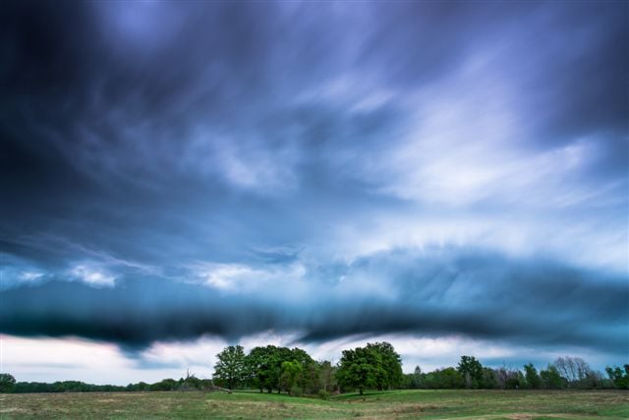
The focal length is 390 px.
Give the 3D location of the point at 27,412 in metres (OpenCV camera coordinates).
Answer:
(-31.96, 22.51, 43.72)

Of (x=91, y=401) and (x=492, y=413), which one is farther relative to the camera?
(x=91, y=401)

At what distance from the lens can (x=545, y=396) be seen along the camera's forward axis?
246ft

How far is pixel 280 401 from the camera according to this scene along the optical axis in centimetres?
7425

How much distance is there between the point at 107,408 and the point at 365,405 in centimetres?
4250

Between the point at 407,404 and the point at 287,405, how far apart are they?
20.4 meters

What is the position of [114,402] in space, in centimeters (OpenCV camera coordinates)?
(-3120, 3005, 6134)

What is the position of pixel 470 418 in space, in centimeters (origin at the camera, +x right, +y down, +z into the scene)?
(1388, 1856, 3503)

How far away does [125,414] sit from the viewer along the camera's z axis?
146 ft

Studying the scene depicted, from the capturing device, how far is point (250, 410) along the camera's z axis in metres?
53.9

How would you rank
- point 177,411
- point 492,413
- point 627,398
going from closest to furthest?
1. point 492,413
2. point 177,411
3. point 627,398

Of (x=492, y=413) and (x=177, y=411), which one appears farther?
(x=177, y=411)

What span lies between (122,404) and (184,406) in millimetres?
9338

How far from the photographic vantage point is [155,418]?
42.4 metres

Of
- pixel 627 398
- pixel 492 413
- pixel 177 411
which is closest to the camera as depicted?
pixel 492 413

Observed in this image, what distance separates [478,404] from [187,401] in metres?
46.2

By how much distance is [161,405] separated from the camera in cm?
5769

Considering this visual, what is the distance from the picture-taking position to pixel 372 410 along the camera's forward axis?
56.7 m

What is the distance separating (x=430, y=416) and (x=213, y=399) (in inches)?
1695

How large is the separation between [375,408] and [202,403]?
27096 mm

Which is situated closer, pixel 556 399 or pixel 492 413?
pixel 492 413

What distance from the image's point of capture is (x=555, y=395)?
7900 cm

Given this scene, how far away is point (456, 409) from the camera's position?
51.5 m
